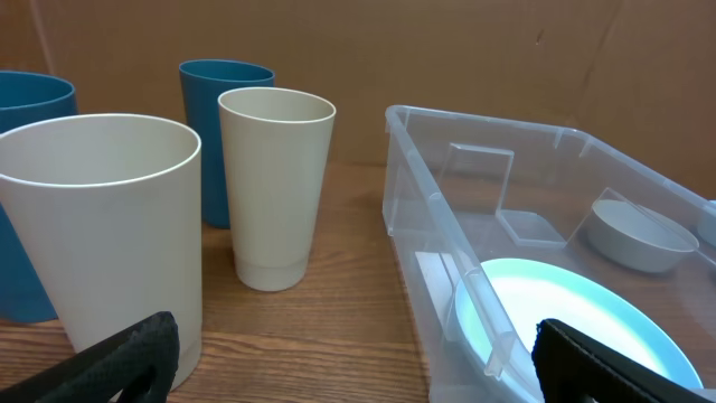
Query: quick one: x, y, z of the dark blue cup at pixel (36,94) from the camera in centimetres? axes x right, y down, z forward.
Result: (-23.7, -7.9, 26.4)
